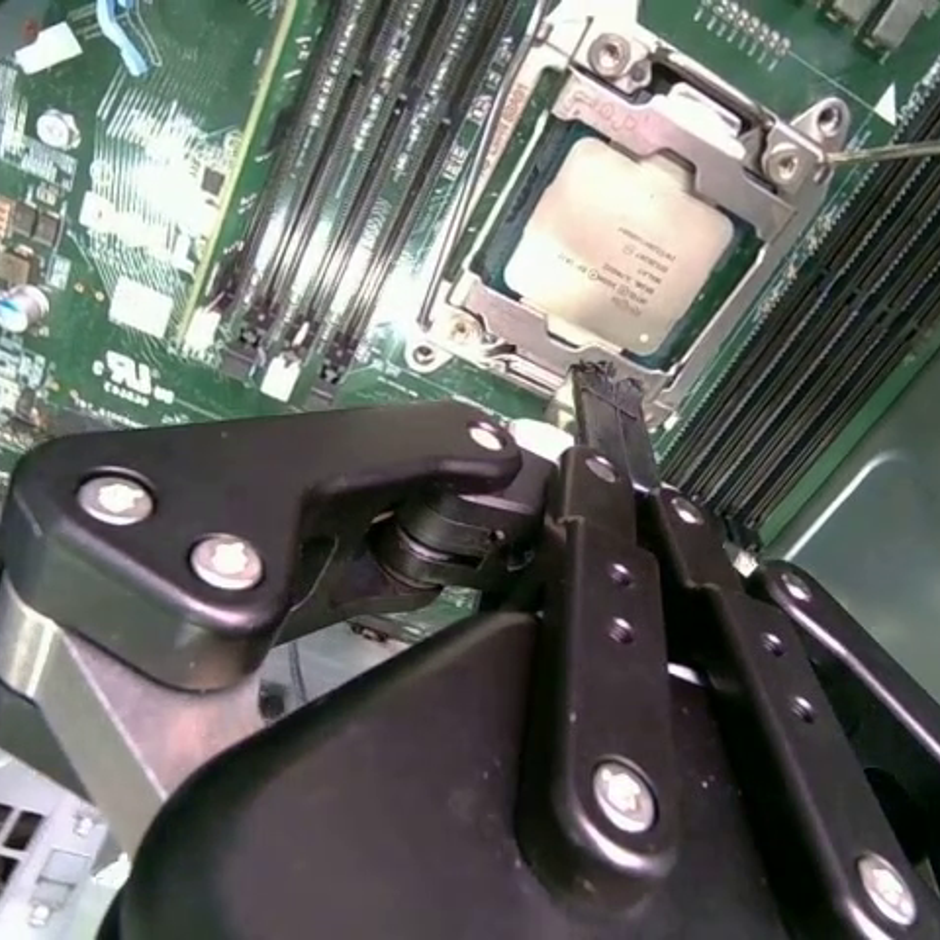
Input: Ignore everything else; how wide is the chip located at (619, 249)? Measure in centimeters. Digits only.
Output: 4.3
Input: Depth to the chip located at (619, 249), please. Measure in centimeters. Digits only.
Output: 17.8
